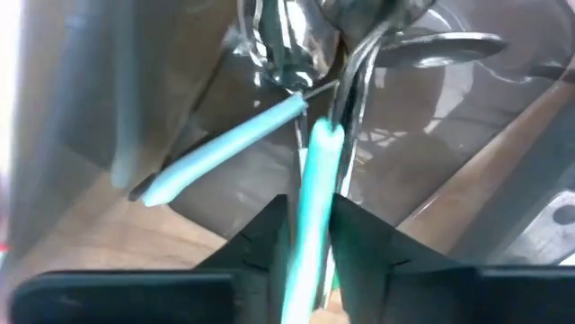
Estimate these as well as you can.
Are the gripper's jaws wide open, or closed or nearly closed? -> closed or nearly closed
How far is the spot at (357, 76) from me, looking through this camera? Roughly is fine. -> about 0.10 m
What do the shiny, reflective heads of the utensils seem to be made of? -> They seem to be made of metal.
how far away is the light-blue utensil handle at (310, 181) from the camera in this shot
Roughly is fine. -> about 0.10 m
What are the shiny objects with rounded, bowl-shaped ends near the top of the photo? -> They are spoons.
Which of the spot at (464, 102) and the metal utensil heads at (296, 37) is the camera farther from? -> the spot at (464, 102)
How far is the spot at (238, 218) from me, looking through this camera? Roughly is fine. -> about 0.16 m
